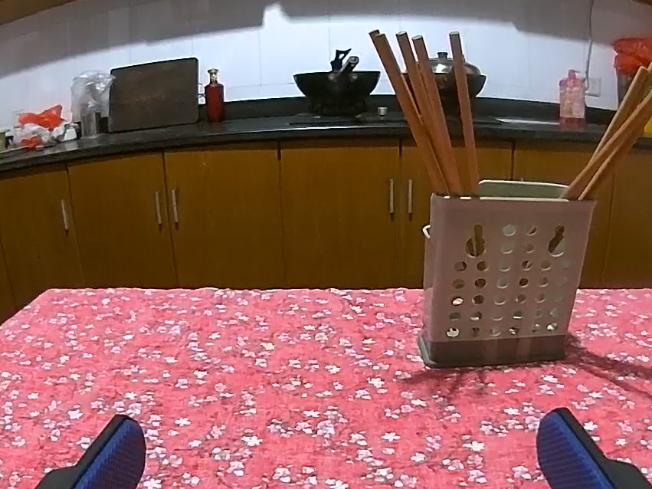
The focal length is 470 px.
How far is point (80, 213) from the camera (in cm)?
146.0
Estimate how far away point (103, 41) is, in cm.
175.9
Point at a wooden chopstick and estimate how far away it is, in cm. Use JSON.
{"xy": [379, 40], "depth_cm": 28.1}
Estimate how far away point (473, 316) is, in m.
0.371
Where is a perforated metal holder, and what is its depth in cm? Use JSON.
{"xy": [506, 251], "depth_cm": 34.6}
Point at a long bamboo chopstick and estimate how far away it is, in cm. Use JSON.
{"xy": [630, 129], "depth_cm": 27.7}
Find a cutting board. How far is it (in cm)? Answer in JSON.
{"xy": [149, 95], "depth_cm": 180.3}
